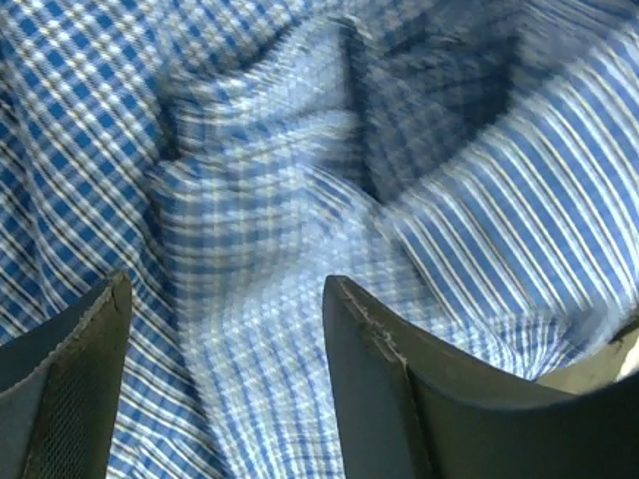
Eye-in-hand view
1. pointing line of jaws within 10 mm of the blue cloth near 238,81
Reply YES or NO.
NO
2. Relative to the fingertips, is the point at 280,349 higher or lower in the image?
lower
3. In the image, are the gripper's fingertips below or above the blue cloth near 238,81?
below
